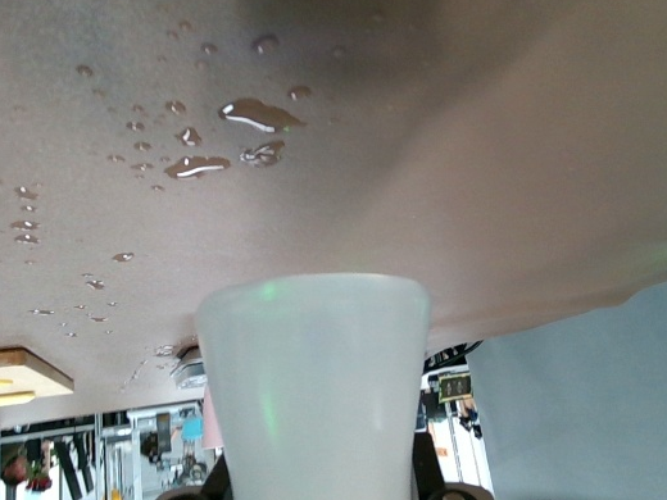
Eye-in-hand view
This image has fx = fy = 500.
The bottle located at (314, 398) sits 5.6 cm from the gripper's fingertips.
